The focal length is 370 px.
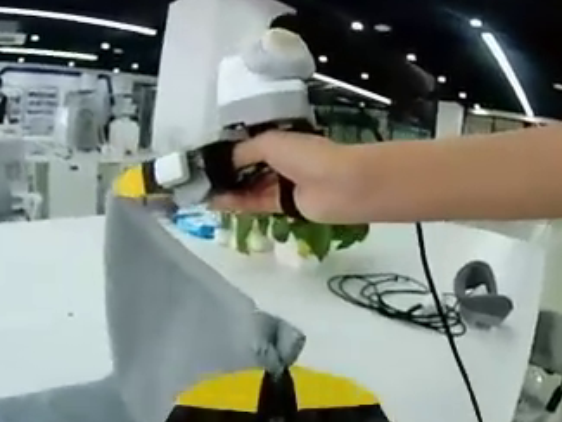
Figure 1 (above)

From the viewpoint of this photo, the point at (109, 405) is 1ft away.
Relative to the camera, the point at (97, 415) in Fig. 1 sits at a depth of 1ft.
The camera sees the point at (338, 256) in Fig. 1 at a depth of 3ft.
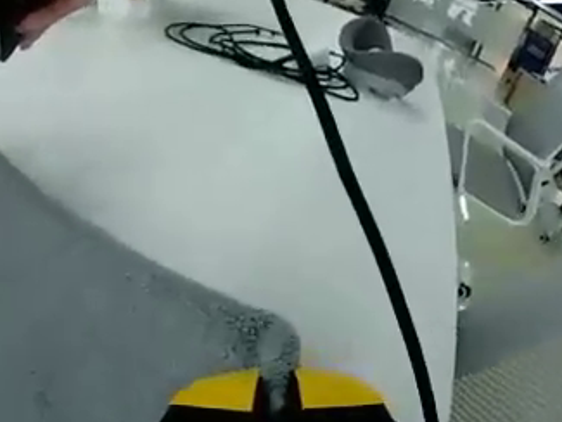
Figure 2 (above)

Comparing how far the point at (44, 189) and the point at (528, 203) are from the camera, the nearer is the point at (44, 189).
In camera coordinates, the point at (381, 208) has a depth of 1ft.
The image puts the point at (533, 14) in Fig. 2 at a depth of 14ft.
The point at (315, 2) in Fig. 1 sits 13ft from the camera.
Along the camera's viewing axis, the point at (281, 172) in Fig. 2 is 1ft out.
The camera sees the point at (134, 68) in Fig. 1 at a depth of 18ft.
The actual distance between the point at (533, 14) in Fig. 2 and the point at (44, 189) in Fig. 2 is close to 22ft.
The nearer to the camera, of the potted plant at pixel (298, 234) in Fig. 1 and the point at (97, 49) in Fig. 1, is the potted plant at pixel (298, 234) in Fig. 1.
